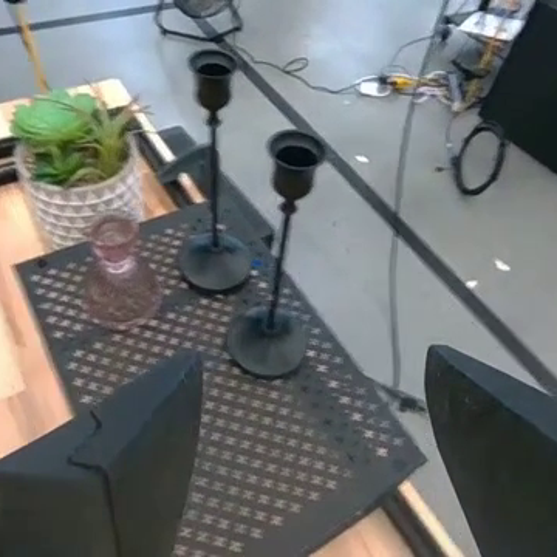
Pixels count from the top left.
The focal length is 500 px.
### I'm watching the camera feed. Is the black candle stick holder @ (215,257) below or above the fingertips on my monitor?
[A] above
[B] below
A

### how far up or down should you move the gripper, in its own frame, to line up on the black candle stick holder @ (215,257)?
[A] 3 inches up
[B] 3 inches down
B

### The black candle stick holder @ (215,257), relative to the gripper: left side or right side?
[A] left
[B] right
A

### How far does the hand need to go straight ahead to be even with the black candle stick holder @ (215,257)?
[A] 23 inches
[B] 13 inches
B

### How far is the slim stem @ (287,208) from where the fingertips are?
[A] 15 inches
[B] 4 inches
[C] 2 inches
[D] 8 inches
D

